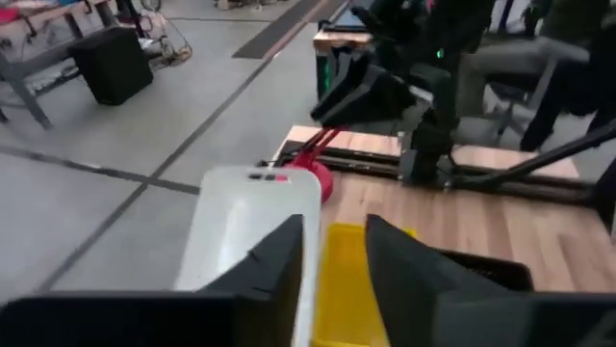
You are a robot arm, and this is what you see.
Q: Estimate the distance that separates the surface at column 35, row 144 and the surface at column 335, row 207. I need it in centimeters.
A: 313 cm
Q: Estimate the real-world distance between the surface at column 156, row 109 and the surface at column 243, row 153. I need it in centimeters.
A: 124 cm
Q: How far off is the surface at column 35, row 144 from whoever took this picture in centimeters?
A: 266 cm
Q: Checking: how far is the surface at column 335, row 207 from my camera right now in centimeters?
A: 73 cm
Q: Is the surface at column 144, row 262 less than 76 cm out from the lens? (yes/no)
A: No
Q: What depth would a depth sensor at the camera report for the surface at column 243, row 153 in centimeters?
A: 236 cm
